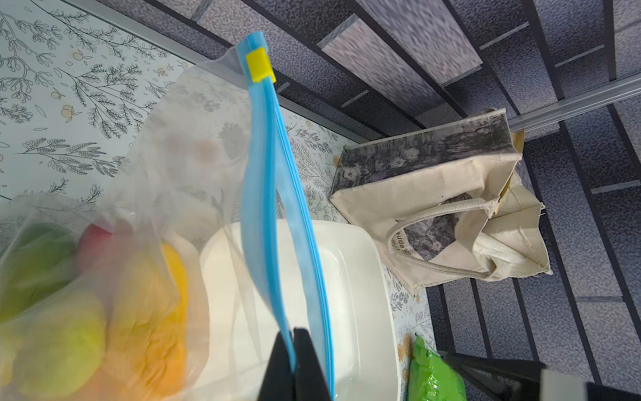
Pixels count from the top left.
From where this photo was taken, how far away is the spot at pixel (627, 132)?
~68.8 centimetres
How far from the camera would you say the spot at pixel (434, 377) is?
~64.6 centimetres
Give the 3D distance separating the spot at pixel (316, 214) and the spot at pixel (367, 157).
~17.4 centimetres
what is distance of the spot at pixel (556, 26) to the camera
~52.0 centimetres
